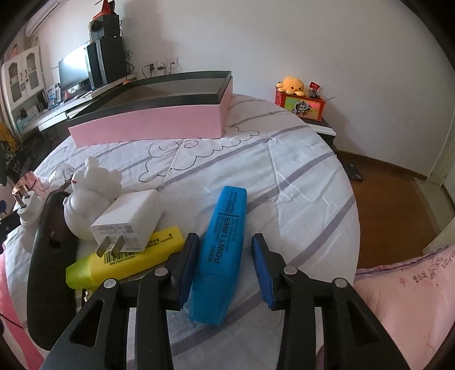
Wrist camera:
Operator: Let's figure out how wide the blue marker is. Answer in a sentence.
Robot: The width across the blue marker works out to 2.4 cm.
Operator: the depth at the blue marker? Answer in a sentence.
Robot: The blue marker appears at a camera distance of 9.3 cm.
